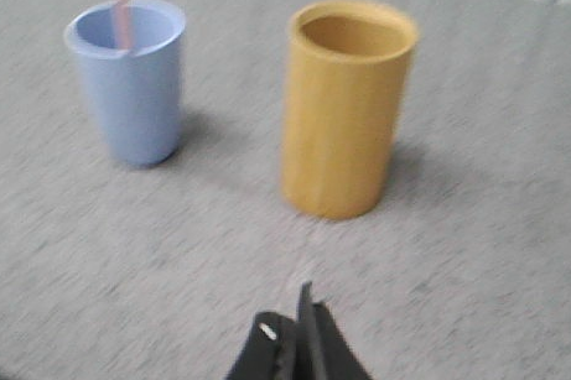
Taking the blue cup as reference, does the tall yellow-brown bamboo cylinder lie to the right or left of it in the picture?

Right

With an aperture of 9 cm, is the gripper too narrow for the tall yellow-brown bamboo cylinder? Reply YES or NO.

NO

